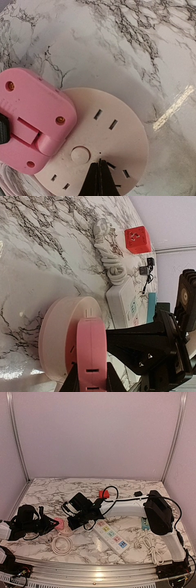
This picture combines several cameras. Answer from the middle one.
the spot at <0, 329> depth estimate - 9.7 centimetres
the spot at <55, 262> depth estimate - 15.6 centimetres
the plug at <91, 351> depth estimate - 7.4 centimetres
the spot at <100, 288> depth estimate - 23.6 centimetres
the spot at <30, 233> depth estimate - 12.6 centimetres
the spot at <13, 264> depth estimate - 11.1 centimetres
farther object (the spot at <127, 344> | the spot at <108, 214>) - the spot at <108, 214>
